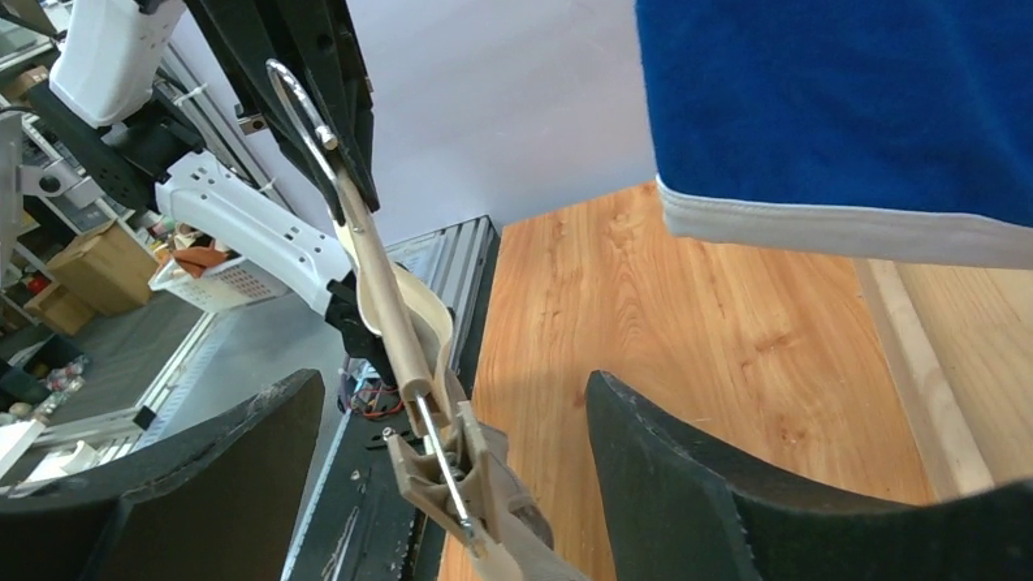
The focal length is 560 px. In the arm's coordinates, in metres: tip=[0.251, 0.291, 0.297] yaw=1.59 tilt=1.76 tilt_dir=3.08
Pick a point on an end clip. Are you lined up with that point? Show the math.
End clip: pixel (440, 478)
Going straight down, the gripper lands at: (485, 430)
Gap right in the picture ~ -0.017 m
Gap up in the picture ~ -0.007 m
Picture right, in the arm's axes = (cos(yaw), sin(yaw)) = (cos(1.59), sin(1.59)) = (-0.019, 1.000)
Picture up, in the arm's axes = (-sin(yaw), cos(yaw)) = (-1.000, -0.019)
Move = gap right * picture right + gap up * picture up = -0.017 * (-0.019, 1.000) + (-0.007) * (-1.000, -0.019) = (0.007, -0.017) m
Goal = tip + move = (0.251, 0.291) + (0.007, -0.017) = (0.258, 0.274) m
Distance to move = sqrt(0.007**2 + (-0.017)**2) = 0.018 m
Lined up (within 0.02 m)? 0.018 < 0.02, so yes
